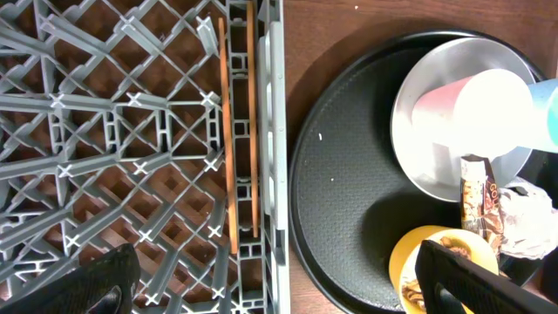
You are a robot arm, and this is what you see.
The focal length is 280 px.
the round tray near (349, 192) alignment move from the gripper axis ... 0.08 metres to the right, 0.11 metres down
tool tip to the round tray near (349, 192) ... 0.25 metres
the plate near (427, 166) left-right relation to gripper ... right
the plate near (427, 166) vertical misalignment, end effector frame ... 0.09 metres down
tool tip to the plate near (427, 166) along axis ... 0.23 metres
